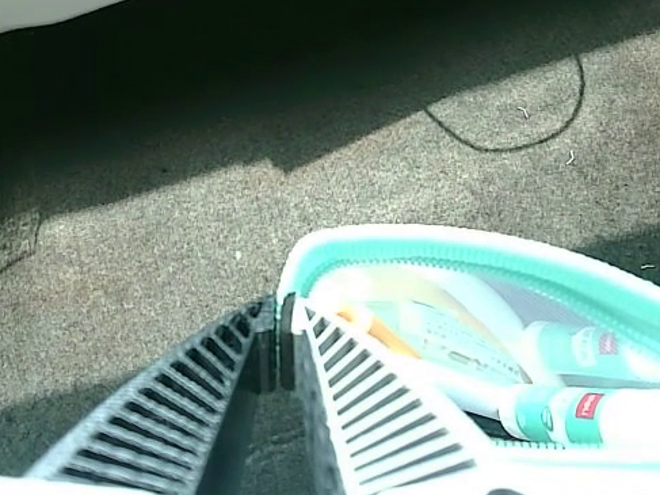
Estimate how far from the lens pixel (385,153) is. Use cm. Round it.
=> Around 24 cm.
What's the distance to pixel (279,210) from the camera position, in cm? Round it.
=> Its depth is about 24 cm.
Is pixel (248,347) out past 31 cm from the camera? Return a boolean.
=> false
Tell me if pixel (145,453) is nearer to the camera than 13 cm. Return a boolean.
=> true
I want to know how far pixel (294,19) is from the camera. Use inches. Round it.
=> Close to 9 in.
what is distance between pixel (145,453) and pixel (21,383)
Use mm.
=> Just about 182 mm.
